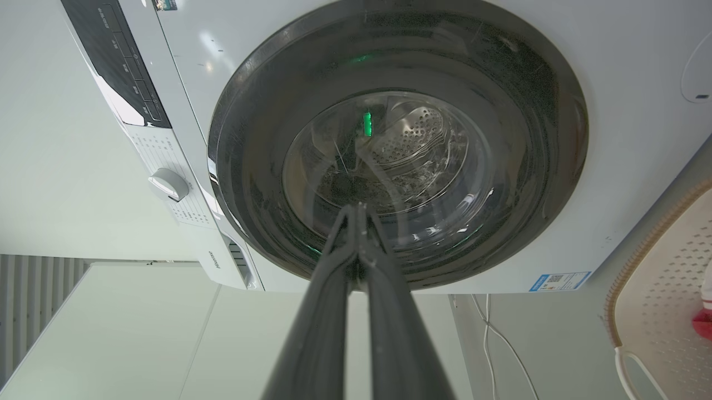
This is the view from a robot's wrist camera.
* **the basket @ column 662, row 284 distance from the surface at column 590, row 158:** 213 mm
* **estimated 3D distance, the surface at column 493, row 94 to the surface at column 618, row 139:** 226 mm
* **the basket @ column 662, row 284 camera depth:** 377 mm
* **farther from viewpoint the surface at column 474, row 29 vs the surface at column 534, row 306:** The surface at column 534, row 306
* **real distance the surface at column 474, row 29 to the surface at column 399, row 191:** 267 mm
